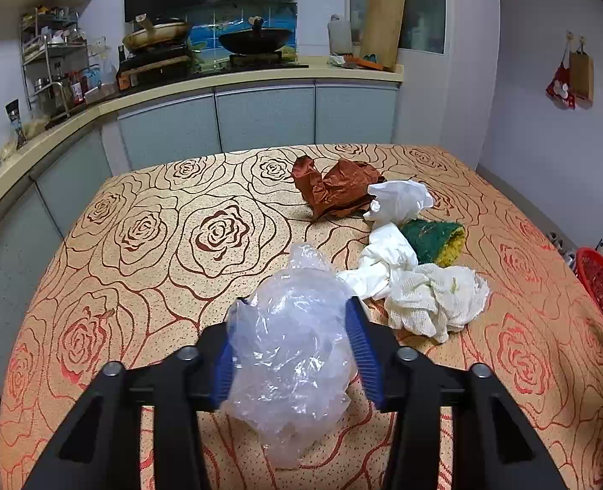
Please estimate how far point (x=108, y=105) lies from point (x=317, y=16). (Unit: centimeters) 115.2
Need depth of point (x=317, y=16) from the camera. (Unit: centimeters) 101.5
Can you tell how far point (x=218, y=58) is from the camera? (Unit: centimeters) 105.0
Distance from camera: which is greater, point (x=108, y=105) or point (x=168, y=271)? point (x=108, y=105)
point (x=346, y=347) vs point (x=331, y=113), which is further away point (x=331, y=113)
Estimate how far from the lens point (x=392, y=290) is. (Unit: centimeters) 15.5
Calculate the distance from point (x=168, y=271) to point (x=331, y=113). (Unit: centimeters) 90.4
